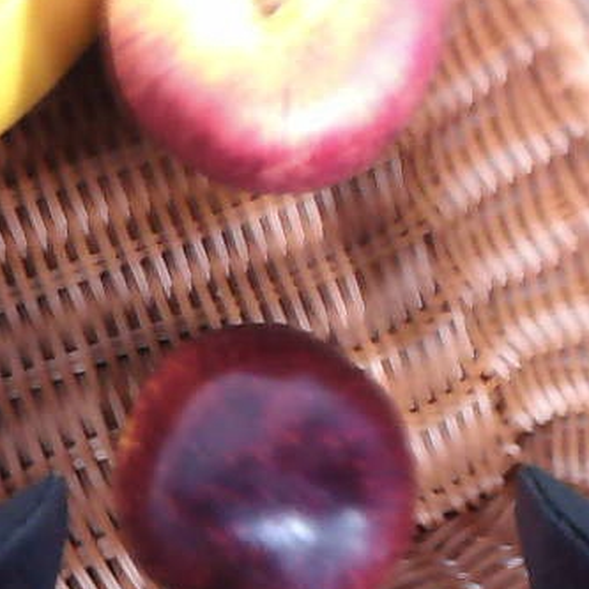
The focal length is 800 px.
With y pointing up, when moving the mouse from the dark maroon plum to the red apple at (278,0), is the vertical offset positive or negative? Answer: Positive
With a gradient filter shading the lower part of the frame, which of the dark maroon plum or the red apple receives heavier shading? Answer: The dark maroon plum
